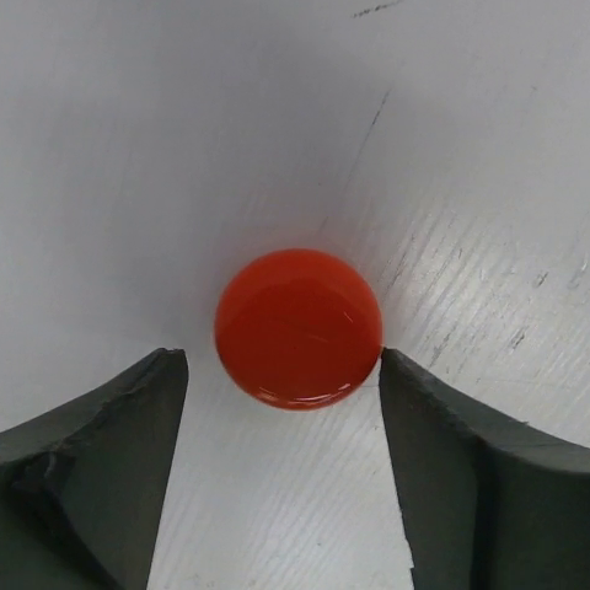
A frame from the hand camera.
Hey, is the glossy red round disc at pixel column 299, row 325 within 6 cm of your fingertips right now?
yes
